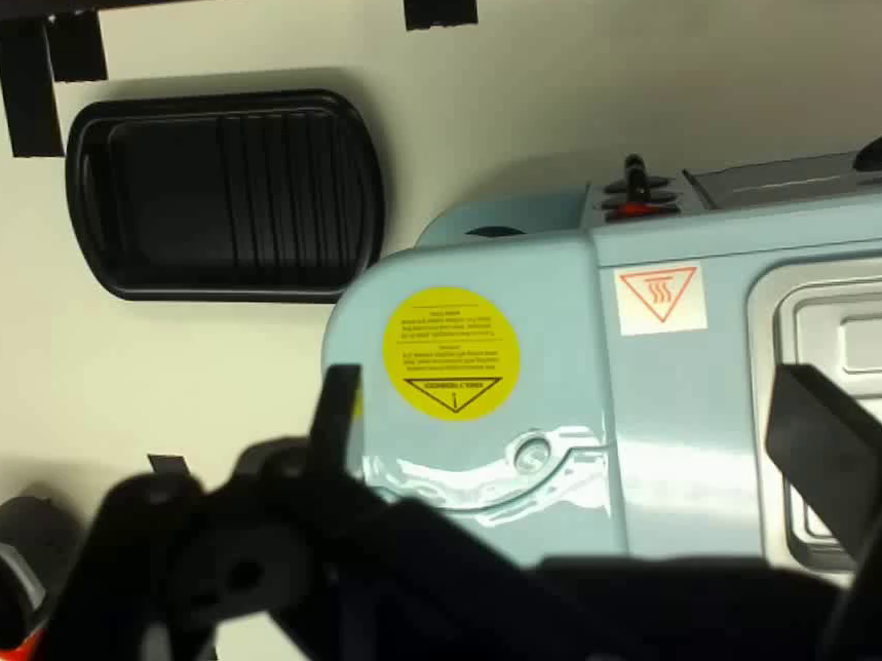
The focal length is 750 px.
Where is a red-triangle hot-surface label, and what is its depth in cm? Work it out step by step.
Position in the image: (662, 299)
Opposite edges: (616, 303), (705, 295)
Span in the image = √((705 - 616)² + (303 - 295)²) = 89 px
Actual span ≈ 3.6 cm
Distance = focal length · actual span / span in the image = 750 · 3.6 / 89 = 30.3 cm
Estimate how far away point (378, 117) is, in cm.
53.9
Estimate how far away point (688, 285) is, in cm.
31.8
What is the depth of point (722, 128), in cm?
48.0
